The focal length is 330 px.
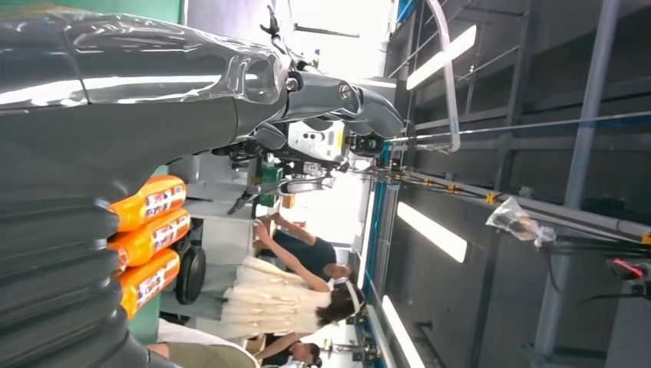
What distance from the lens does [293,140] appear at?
1.91 metres

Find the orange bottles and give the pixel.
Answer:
[147, 238]
